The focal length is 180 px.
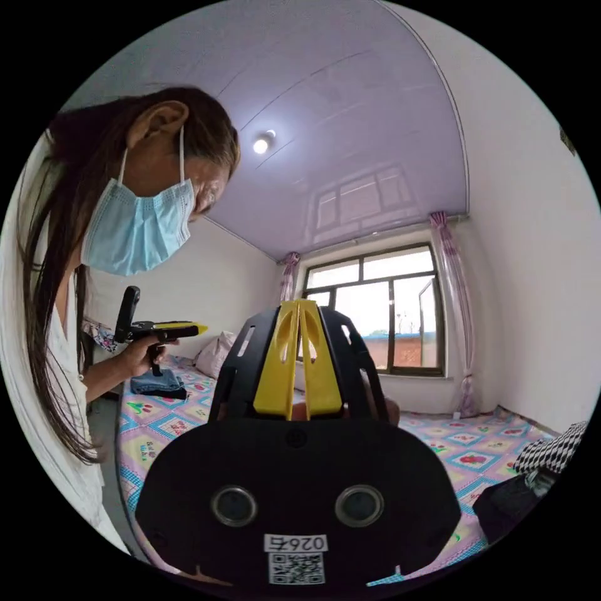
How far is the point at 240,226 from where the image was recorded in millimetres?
2319

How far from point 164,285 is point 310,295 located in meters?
2.10

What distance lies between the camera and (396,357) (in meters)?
1.91

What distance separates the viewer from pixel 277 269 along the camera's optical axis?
9.948ft

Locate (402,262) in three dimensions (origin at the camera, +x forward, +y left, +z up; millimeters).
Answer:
(2124, -1404, 599)

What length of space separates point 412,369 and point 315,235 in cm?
215.9

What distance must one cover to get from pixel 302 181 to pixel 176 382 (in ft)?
7.05

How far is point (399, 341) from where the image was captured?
1936 millimetres

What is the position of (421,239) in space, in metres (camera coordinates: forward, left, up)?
(1.958, -1.652, 0.908)

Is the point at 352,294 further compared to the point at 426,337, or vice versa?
the point at 352,294

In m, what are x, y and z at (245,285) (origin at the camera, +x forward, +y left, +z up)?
(2.626, 0.825, 0.331)

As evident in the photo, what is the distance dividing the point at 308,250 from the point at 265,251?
28.75 inches

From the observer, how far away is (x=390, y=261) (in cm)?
223.1

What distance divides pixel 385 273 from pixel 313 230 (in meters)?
1.16

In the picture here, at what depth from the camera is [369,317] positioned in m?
2.24

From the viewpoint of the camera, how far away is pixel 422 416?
136.8cm

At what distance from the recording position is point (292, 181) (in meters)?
1.61

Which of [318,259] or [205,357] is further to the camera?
[318,259]

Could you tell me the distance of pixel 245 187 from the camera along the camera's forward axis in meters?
1.70

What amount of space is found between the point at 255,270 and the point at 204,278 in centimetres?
83.8

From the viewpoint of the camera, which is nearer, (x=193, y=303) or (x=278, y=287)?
(x=193, y=303)
